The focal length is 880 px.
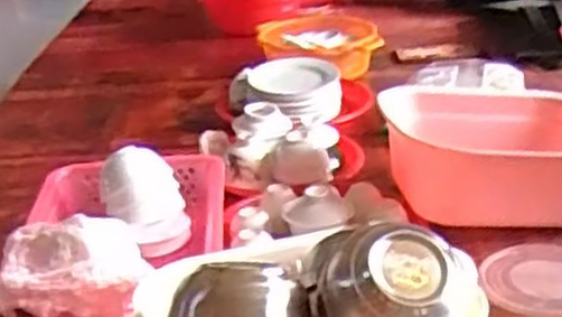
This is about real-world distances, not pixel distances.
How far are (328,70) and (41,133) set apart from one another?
0.487 m

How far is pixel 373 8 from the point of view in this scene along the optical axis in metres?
2.176

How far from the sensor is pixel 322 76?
1.484 m

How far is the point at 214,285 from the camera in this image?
714 millimetres

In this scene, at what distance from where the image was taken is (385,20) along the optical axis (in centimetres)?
209.4

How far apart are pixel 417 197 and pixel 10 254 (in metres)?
0.449

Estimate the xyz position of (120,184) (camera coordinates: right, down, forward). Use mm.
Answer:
(-193, 31, 1075)

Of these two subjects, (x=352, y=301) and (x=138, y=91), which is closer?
(x=352, y=301)

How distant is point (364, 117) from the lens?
4.605 ft

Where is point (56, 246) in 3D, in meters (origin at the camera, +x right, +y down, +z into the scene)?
(-0.227, 0.090, 0.909)

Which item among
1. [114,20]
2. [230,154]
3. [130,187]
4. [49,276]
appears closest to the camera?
[49,276]

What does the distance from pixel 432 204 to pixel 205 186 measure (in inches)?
12.00

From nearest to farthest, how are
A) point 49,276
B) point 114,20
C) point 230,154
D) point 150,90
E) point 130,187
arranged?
1. point 49,276
2. point 130,187
3. point 230,154
4. point 150,90
5. point 114,20

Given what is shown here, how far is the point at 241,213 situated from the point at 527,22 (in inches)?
37.08

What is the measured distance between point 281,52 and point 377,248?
98.2 cm

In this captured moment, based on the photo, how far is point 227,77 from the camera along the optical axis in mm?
1691

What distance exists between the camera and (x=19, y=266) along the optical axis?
906 mm

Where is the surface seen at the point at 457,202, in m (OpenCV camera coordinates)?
(0.205, 0.051, 1.008)

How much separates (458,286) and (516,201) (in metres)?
0.307

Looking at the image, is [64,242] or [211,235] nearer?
[64,242]

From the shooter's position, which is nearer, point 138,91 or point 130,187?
point 130,187

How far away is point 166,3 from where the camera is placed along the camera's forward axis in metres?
2.421

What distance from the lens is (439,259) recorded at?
720 millimetres
